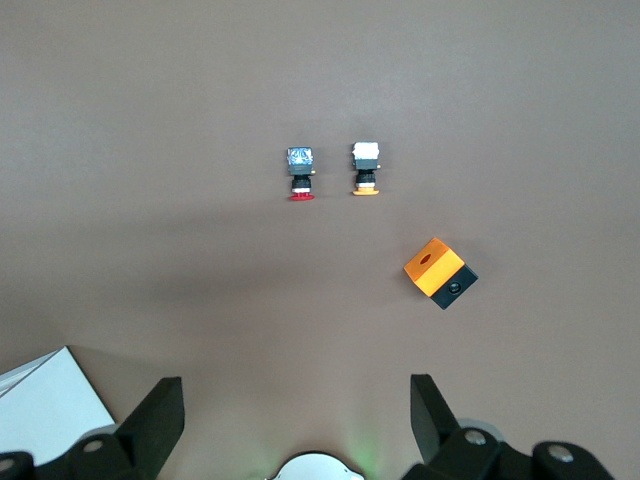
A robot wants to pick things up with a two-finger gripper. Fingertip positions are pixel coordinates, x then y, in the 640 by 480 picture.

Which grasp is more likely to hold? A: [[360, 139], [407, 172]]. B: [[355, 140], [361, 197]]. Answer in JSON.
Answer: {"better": "B", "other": "slips"}

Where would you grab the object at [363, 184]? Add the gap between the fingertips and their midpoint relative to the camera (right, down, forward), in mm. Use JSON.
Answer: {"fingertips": [[346, 169], [382, 167]], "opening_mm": 54, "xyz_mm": [64, -110, 585]}

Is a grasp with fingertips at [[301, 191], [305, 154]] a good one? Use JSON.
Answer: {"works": false, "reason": "too_narrow"}

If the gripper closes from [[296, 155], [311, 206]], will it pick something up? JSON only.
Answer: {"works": false, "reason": "finger_hits_object"}

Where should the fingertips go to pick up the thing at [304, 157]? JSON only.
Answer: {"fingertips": [[284, 175], [321, 171]]}

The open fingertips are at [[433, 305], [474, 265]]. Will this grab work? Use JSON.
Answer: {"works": true}

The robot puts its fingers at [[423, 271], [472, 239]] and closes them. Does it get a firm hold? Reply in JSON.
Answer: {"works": false, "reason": "finger_hits_object"}

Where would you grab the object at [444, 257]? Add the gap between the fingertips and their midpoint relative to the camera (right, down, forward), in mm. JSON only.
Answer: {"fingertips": [[416, 289], [464, 257]], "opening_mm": 87, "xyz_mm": [179, 48, 588]}

